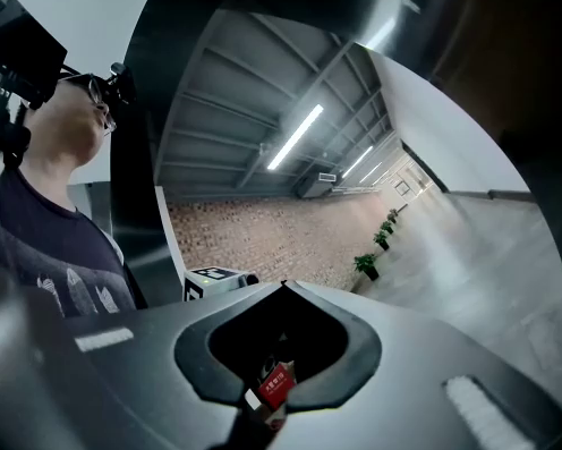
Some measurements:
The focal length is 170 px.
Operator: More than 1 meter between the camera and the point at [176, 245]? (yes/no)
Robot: Yes.
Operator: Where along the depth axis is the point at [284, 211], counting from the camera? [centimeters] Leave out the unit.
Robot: 358.9
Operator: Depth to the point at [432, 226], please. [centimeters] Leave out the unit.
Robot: 321.7
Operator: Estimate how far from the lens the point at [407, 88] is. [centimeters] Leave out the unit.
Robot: 162.5
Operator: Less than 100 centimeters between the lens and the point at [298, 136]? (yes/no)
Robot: No.
